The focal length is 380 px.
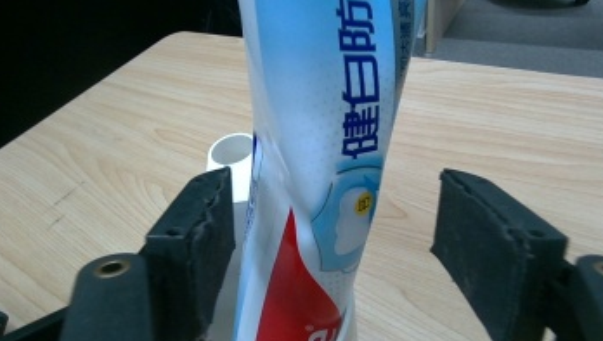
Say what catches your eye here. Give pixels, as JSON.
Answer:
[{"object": "toothpaste tube", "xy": [326, 163]}]

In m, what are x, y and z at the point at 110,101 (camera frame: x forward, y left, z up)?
(0.425, 0.216, 0.078)

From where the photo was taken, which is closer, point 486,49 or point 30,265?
point 30,265

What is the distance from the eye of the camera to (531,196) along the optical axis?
0.761 ft

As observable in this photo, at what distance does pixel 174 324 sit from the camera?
0.07 metres

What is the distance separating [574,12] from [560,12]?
45 mm

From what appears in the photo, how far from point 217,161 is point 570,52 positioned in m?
1.49

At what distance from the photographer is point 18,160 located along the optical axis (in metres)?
0.38

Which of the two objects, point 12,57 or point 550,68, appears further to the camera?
point 550,68

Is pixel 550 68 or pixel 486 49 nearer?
pixel 550 68

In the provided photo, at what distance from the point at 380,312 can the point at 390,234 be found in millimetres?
50

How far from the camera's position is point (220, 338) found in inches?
6.41

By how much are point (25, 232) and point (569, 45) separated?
1.57m

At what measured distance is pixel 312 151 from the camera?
6.9 centimetres

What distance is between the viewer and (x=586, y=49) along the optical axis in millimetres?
1247

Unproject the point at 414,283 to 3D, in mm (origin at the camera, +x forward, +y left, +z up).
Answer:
(207, -63, -62)

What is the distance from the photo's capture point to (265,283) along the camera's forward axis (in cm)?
8.3

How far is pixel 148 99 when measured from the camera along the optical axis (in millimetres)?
410
